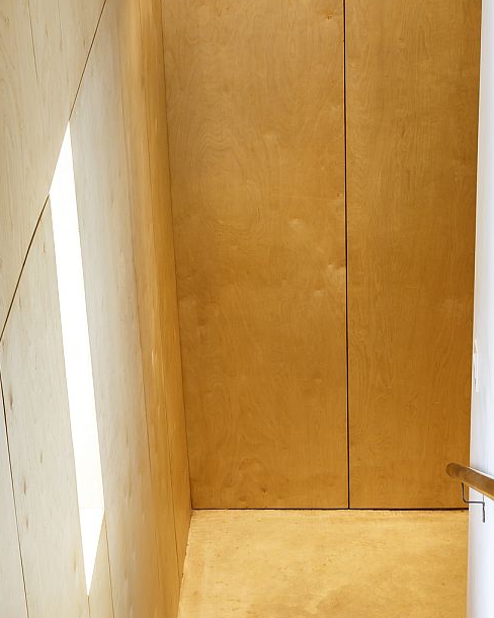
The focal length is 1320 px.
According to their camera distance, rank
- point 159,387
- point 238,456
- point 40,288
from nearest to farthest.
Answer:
point 40,288, point 159,387, point 238,456

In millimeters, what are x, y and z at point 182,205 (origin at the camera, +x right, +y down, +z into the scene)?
(-395, -636, 8078)

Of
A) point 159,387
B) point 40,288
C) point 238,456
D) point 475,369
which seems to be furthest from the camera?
point 238,456

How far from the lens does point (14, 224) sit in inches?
143

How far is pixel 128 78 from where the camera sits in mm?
6191

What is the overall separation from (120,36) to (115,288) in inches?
47.0

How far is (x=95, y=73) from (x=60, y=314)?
1.30 meters

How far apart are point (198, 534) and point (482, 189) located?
4.38m

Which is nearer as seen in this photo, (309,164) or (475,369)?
(475,369)

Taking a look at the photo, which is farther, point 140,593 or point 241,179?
point 241,179

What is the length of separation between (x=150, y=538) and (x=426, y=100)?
10.0 feet

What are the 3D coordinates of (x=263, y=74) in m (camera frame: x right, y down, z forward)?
(0.10, -1.38, 7.77)

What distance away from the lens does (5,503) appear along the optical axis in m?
3.47

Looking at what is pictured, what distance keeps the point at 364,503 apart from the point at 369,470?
0.26 meters

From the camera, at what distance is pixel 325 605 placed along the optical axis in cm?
786

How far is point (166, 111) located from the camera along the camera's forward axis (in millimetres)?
7860

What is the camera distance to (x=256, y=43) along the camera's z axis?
25.2 ft

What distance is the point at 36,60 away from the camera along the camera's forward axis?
4004 millimetres

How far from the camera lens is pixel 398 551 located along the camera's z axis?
27.5 feet

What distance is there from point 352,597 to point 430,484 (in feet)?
3.76

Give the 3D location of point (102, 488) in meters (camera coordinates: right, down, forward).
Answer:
(-0.56, 0.70, 5.13)

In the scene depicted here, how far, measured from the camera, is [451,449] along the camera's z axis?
8593 mm

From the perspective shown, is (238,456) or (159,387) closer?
(159,387)
